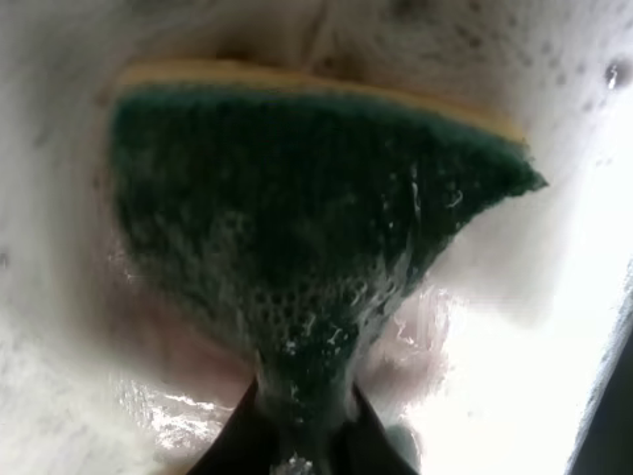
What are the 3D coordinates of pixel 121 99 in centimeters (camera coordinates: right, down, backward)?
(-3.2, -2.3, -6.9)

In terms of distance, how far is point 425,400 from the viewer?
0.325 feet

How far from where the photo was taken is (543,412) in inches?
4.21

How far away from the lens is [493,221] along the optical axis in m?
0.084

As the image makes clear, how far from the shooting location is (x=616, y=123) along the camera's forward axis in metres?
0.081

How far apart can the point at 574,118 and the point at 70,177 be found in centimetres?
9.1

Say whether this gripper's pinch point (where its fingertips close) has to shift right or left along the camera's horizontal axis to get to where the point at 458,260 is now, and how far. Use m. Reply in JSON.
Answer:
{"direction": "right", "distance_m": 0.032}

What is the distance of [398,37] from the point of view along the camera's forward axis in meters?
0.070

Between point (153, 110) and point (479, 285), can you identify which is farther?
point (479, 285)

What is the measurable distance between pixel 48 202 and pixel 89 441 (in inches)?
2.25

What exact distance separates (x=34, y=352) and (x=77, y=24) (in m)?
0.063

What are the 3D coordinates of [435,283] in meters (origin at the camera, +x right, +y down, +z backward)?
(0.024, 0.009, -0.087)

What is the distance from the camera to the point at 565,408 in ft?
0.351

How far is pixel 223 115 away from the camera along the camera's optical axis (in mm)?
65

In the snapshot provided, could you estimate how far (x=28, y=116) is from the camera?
6.8 centimetres

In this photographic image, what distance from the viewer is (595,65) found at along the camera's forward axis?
3.02 inches

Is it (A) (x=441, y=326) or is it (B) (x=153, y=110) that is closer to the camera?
(B) (x=153, y=110)

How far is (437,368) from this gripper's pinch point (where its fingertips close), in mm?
31

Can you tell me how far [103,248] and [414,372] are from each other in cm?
7.0

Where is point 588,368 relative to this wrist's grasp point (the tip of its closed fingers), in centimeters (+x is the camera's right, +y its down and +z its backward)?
(6.8, -0.3, -0.7)

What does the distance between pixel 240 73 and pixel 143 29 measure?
0.017 m

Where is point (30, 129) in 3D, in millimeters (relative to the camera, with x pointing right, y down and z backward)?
(-47, -18, -69)

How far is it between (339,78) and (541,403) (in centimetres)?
9.1
